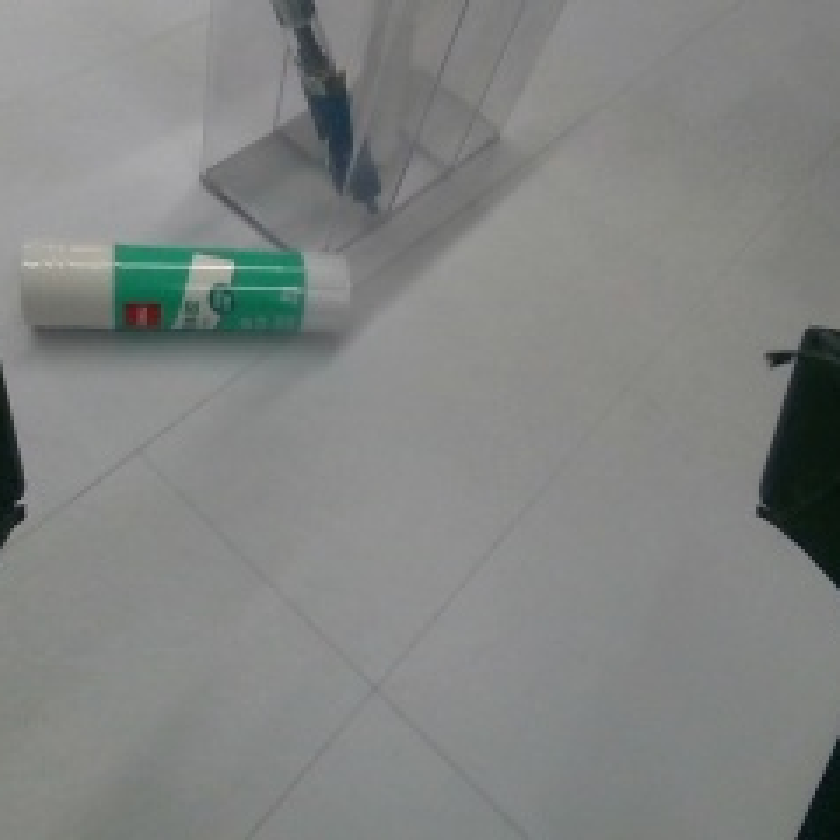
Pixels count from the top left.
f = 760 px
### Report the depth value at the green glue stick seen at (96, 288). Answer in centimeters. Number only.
21.6

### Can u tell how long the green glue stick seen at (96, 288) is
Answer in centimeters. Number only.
9.4

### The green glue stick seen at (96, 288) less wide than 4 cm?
yes

